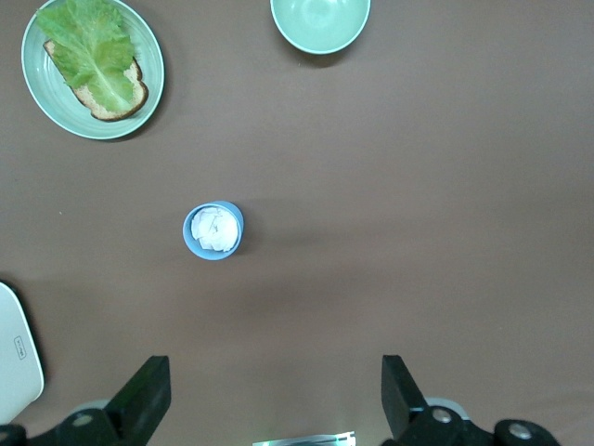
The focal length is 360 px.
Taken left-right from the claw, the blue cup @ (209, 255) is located 117 mm to the left.
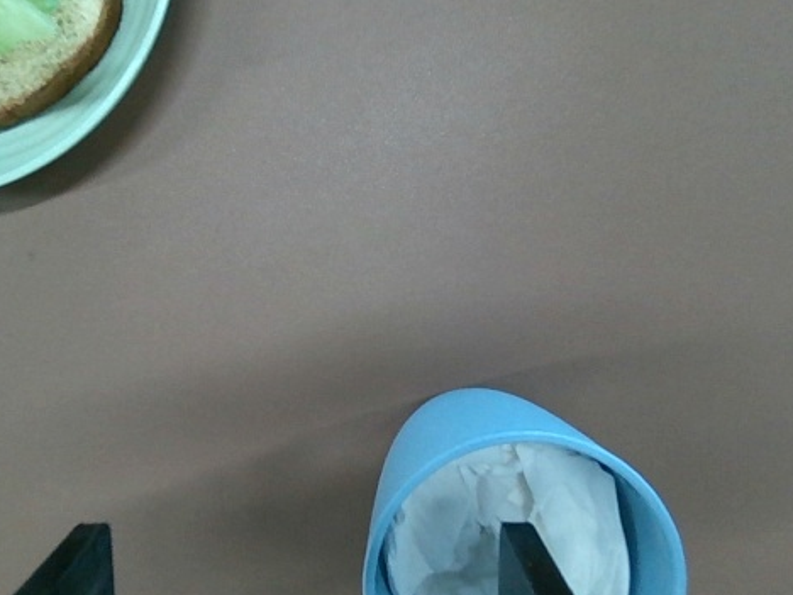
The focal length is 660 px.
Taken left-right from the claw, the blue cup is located 45 mm to the right.
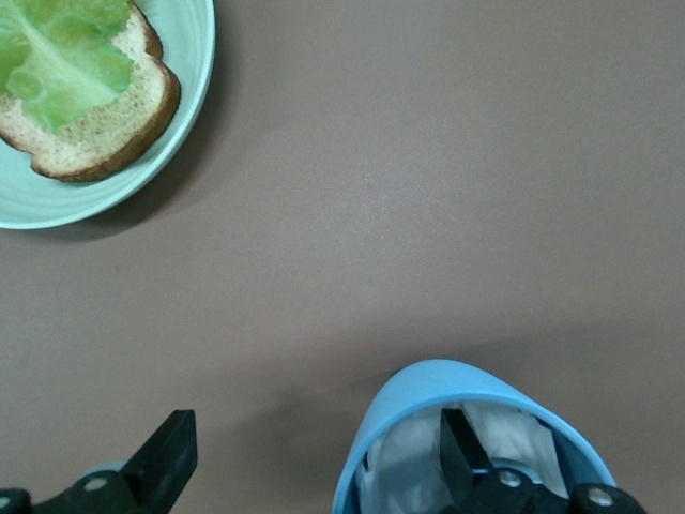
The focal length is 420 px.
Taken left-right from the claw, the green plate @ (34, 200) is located 163 mm to the left.
